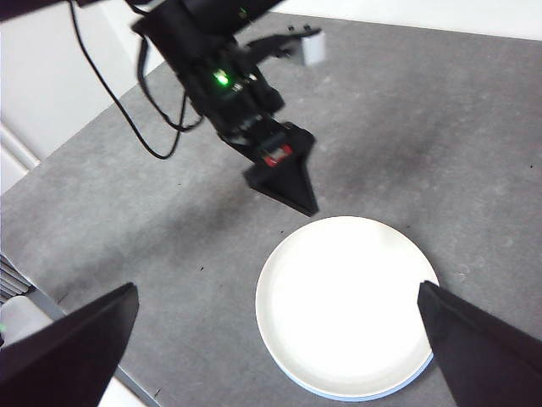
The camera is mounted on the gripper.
For alignment with the white plate at <343, 306>, the direction of travel is right.
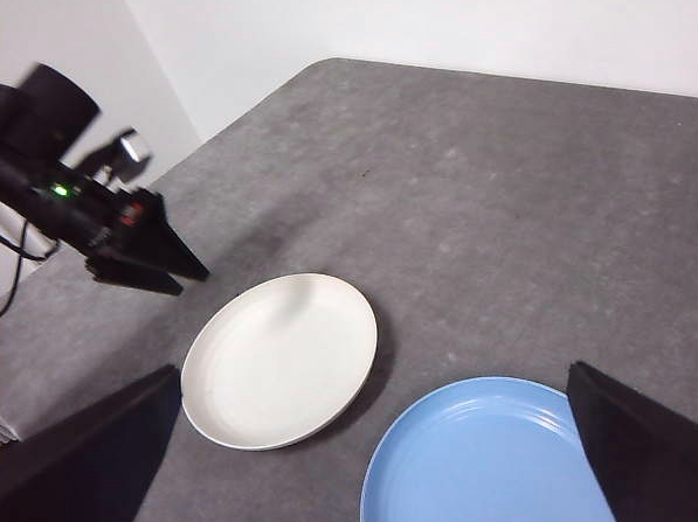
For alignment with the blue plate at <493, 459>, the direction of travel is right.
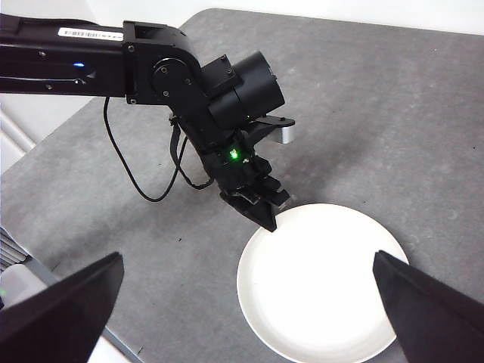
For alignment with the white plate at <325, 287>, the direction of travel is right.
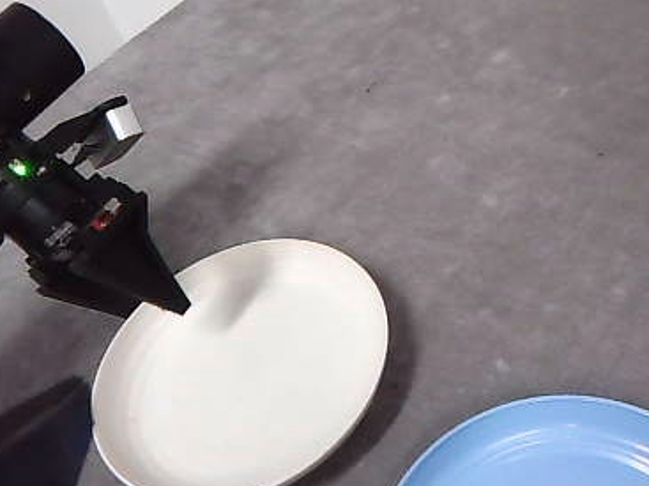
For alignment with the white plate at <244, 372>, the direction of travel is left.
